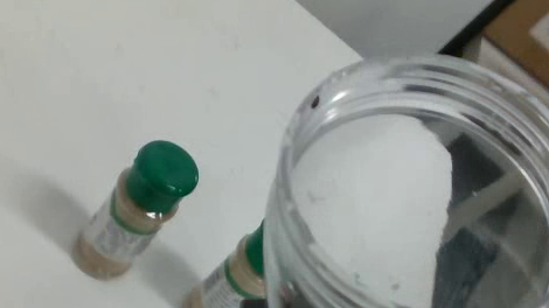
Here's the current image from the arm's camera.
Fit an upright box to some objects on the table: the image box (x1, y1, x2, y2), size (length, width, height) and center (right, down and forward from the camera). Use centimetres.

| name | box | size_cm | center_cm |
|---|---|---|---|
| spice bottle with green cap | [75, 141, 199, 279] | [3.4, 3.3, 10.1] | [-8.6, 3.7, 41.2] |

